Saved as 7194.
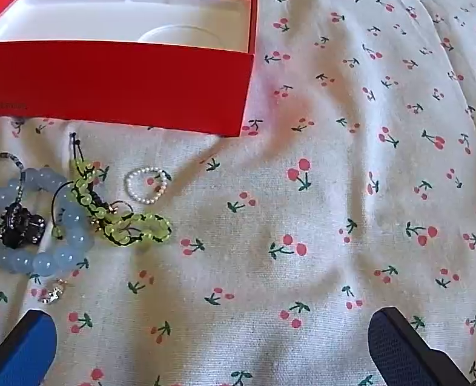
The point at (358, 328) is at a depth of 6 inches.
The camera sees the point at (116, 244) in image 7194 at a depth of 7 inches.
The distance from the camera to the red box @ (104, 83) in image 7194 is 7 inches.
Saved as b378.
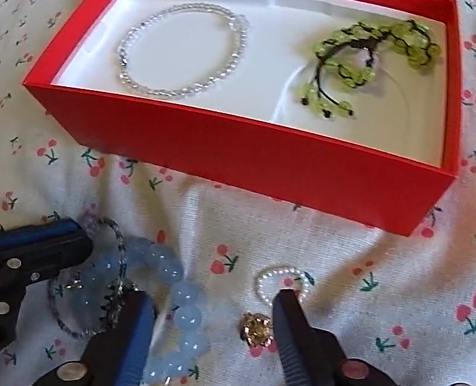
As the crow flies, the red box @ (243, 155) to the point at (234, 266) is 2 inches.
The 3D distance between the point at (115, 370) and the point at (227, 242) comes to 4 inches.
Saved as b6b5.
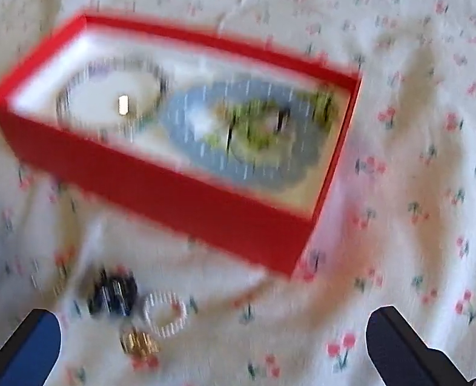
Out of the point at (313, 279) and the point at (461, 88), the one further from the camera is the point at (461, 88).
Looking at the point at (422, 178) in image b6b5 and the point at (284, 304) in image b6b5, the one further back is the point at (422, 178) in image b6b5.
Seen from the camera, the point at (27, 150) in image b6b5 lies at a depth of 7 inches.
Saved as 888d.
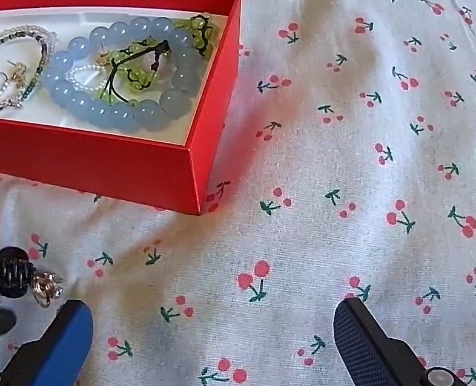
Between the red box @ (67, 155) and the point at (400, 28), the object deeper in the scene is the point at (400, 28).
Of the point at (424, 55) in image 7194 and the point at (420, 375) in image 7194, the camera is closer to the point at (420, 375) in image 7194.
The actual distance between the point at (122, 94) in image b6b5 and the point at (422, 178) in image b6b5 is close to 7 inches.
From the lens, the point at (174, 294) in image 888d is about 6 inches away.
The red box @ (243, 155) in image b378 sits 5 inches from the camera.
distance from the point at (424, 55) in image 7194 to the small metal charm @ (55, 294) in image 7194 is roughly 12 inches
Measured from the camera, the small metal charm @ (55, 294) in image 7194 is 6 inches away.
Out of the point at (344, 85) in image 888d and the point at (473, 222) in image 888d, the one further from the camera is the point at (344, 85) in image 888d.
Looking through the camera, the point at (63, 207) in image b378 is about 7 inches away.
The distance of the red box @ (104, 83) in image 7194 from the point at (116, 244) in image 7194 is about 3 inches.
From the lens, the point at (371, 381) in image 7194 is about 5 inches away.
